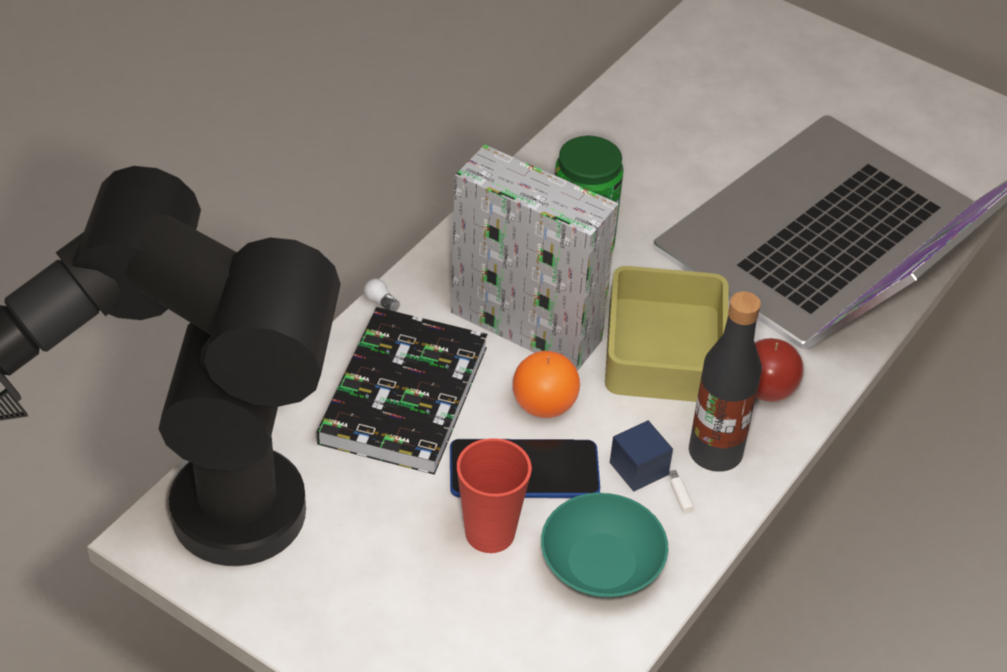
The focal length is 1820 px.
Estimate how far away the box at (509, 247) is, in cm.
200.4
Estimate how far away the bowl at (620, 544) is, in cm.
184.8
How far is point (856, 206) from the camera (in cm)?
223.9
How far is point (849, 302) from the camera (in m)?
2.12
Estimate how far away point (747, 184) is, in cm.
225.9
